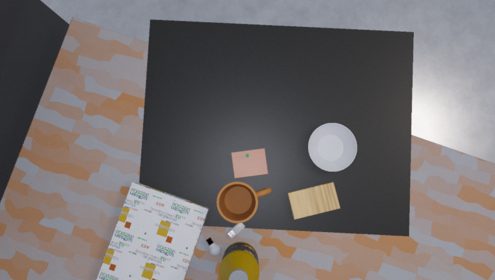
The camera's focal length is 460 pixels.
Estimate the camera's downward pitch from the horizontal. 86°
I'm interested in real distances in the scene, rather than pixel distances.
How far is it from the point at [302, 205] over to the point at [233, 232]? 14.4 centimetres
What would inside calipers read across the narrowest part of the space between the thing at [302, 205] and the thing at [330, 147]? 2.4 centimetres
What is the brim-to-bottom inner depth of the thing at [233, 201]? 7.2 centimetres
